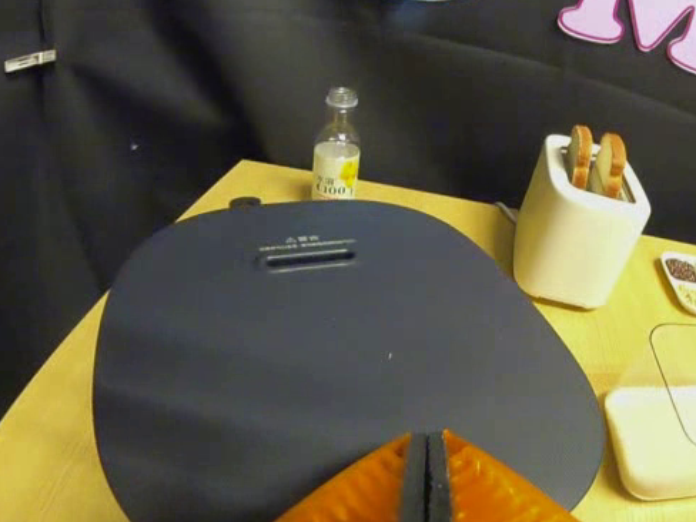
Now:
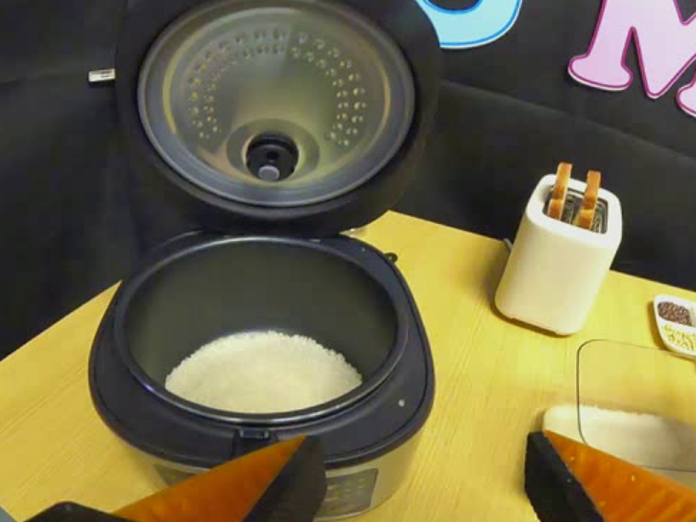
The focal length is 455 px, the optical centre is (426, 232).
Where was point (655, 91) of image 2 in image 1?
[646, 45]
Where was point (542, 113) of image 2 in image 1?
[530, 67]
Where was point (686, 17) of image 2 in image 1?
out of view
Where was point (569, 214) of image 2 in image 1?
[594, 183]
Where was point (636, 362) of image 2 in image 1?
[666, 330]
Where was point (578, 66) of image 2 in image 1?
[568, 18]
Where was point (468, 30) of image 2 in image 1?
out of view
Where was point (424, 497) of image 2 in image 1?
hidden
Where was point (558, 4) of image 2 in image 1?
out of view
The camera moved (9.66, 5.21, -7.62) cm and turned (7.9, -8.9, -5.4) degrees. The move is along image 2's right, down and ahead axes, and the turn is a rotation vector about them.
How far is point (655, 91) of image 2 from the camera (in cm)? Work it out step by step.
Same point in image 1: (646, 45)
Lens distortion: too large to triangulate
Depth by eye ~ 70.0 cm
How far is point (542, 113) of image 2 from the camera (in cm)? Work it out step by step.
Same point in image 1: (530, 67)
Lens distortion: too large to triangulate
Depth by eye ~ 75.4 cm
